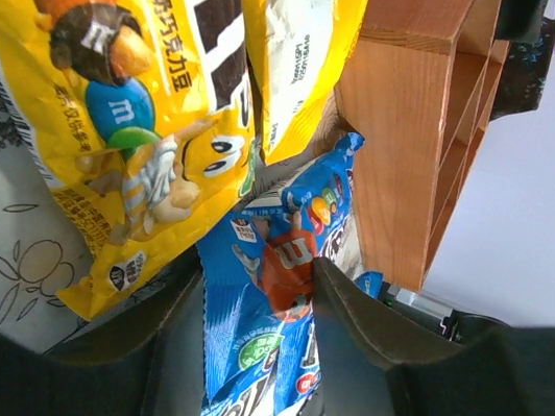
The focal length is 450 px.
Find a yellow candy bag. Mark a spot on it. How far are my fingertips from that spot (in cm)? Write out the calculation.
Where the fingertips would meet: at (263, 260), depth ≈ 14.9 cm
Yellow candy bag: at (110, 24), depth ≈ 6.4 cm
Forward = object depth − fingertip depth = 6.4 − 14.9 = -8.5 cm
Right of the fingertips ≈ -2.1 cm
Down from the fingertips ≈ -4.5 cm
Straight-line distance = √(forward² + right² + down²) = √((-8.5)² + (-2.1)² + (-4.5)²) = 9.8 cm
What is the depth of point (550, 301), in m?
0.710
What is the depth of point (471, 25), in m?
0.237
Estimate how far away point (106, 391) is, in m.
0.050
